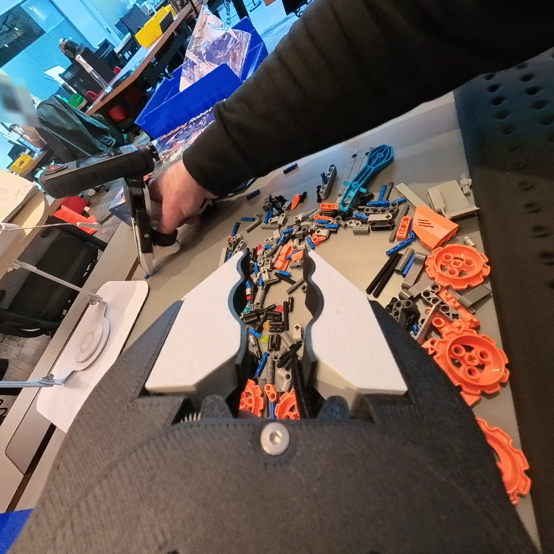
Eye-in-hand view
How far is the spot at (481, 35) from me, looking through this camera? Use mm. Return JSON.
Answer: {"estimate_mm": 151}
How far is the orange panel at (434, 227) from me, looking through this camera? Use mm. Return JSON.
Answer: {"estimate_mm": 200}
How far is the spot at (118, 126) from me, looking through this camera? Use mm. Return JSON.
Answer: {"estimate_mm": 2542}
How far is the spot at (103, 334) from me, looking through this camera? Use mm. Return JSON.
Answer: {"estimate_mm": 371}
